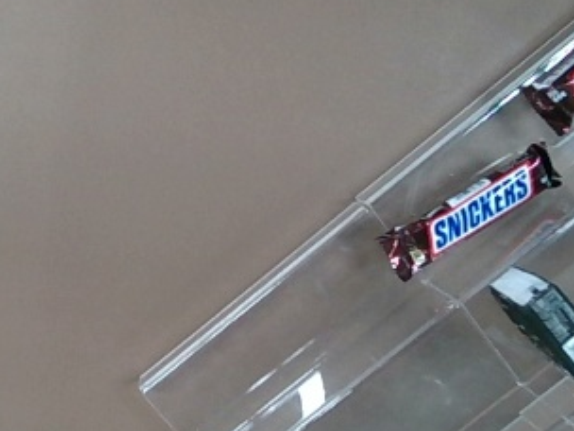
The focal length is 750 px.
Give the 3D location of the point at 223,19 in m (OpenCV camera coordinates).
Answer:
(-0.049, -0.150, 0.579)

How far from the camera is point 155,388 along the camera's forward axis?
59.4cm

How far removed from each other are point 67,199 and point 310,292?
208 mm

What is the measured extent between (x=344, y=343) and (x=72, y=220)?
0.239 metres

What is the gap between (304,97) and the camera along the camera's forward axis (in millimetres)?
596

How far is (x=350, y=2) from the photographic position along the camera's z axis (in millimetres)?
592

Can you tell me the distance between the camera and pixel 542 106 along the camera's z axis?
569 mm

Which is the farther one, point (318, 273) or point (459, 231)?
point (318, 273)

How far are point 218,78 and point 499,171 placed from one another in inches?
8.51

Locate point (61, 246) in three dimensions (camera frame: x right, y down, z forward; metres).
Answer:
(-0.179, 0.025, 0.579)

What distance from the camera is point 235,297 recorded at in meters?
0.605

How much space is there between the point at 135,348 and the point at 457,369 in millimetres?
263

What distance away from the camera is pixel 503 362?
62.1 cm

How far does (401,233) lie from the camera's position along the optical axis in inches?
21.60

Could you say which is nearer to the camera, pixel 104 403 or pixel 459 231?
pixel 459 231

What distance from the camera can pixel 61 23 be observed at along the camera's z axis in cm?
56.1

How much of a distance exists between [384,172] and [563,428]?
245 millimetres

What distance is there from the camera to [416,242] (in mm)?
545

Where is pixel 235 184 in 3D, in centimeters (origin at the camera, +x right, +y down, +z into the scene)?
(-4.1, -2.5, 59.5)

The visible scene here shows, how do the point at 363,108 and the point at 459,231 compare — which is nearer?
the point at 459,231

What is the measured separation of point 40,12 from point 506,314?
0.409m
